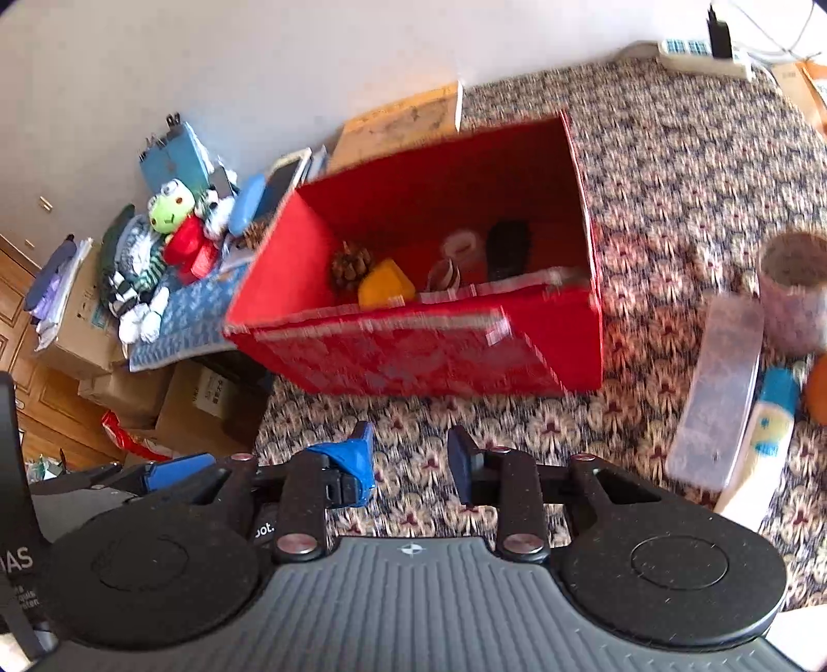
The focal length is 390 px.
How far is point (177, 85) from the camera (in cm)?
60.9
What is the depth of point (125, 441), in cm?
120.8
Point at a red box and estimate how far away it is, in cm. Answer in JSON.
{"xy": [429, 357], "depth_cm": 25.6}
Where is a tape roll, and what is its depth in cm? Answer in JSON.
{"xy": [461, 243], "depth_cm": 38.6}
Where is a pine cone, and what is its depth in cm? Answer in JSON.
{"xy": [350, 266], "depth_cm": 40.2}
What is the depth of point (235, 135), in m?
0.741
